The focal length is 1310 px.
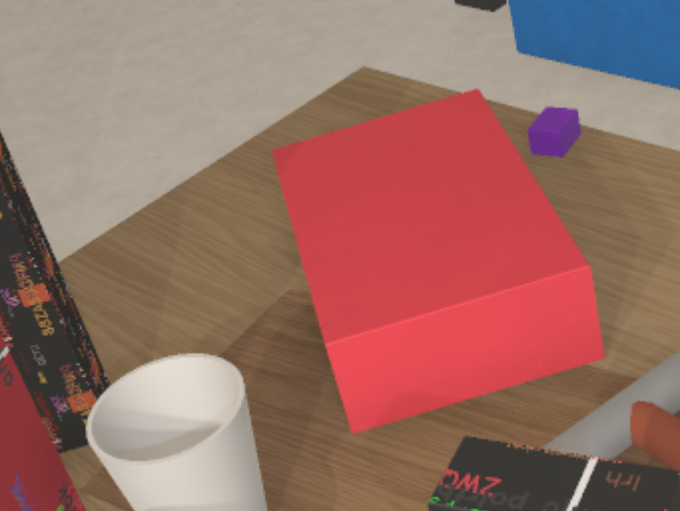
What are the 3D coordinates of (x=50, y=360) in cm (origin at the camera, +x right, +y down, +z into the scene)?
(-17.5, 6.3, 78.6)

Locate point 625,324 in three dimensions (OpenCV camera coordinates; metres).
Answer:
(0.174, 0.042, 0.800)

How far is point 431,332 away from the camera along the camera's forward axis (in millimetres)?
745

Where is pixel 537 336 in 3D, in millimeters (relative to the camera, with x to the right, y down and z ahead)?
(115, 47, 759)

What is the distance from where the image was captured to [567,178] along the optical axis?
948 millimetres

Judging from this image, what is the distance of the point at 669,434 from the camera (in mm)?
681

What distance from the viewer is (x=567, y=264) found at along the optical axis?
29.34 inches

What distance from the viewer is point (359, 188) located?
2.847 feet

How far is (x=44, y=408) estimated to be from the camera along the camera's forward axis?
804 mm

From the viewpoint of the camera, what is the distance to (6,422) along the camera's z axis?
0.651 metres

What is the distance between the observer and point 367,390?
759 millimetres

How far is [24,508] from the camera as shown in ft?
2.175
